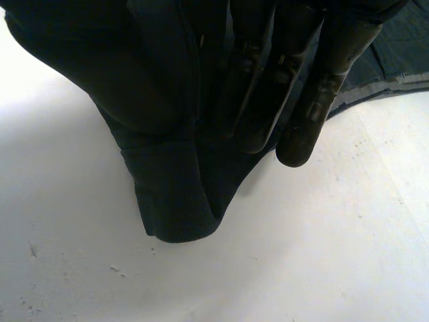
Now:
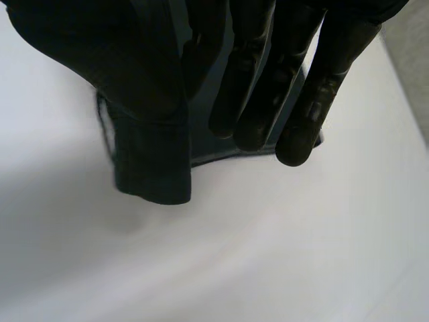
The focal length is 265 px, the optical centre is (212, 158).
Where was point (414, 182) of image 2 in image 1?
out of view
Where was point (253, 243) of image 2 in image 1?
[393, 309]
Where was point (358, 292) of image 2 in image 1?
out of view
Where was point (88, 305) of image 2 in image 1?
out of view
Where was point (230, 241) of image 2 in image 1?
[358, 311]
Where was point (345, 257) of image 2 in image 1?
out of view
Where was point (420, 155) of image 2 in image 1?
out of view
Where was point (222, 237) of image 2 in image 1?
[346, 306]
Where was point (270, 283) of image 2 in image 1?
out of view
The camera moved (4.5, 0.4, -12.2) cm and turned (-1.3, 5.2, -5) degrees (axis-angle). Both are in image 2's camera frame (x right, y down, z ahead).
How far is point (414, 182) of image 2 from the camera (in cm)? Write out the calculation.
In image 1: out of view, so can't triangulate
Estimated depth ≈ 55.2 cm
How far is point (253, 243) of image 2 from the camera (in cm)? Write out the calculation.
In image 1: (393, 309)
Lens distortion: small
Without the rotation = (393, 309) rotated by (1.3, -5.2, 5) degrees = (345, 307)
Parallax in x = 345 - 253 = 92 px
Pixels from centre = 345 - 212 = 133 px
Depth = (focal length × move right - pixels from centre × move ahead) / parallax = (265 × 4.5 - 133 × (-12.2)) / 92 = (1192.5 - (-1622.6)) / 92 = 2815.1 / 92 = 30.6 cm
